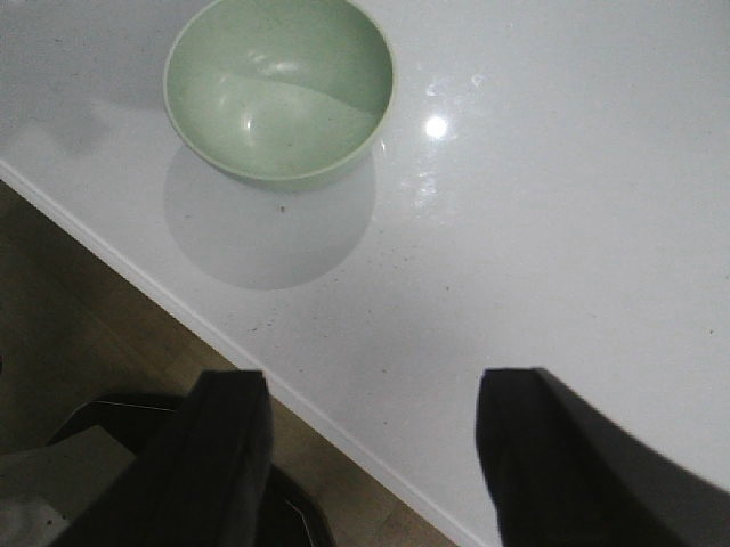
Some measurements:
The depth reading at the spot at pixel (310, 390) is 339mm.
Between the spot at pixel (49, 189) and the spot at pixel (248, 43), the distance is 164mm.
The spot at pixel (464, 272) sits 370mm from the camera.
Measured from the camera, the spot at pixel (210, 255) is 367mm away.
